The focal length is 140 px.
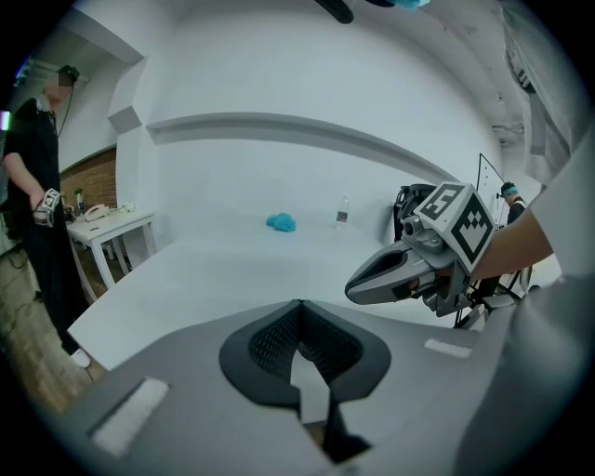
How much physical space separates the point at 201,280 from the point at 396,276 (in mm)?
395

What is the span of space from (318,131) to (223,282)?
116.4cm

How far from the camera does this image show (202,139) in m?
0.86

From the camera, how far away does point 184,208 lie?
3.352 ft

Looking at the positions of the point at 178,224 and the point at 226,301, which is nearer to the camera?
the point at 226,301

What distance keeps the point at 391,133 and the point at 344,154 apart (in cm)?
44.1

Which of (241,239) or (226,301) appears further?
(241,239)

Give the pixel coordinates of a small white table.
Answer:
(112, 222)

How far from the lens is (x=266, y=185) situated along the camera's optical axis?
1.03m

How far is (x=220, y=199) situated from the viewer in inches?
40.55

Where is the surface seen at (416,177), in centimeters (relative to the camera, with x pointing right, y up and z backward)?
(118.0, 59.4, -111.8)

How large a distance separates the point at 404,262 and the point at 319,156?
107.3 centimetres

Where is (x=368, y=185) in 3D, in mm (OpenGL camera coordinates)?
(601, 437, -1108)

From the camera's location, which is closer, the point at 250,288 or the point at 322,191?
the point at 250,288

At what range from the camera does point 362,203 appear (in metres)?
1.15

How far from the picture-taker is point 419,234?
0.466 ft

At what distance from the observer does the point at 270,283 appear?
0.34 m

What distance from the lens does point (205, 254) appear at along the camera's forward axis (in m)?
0.41
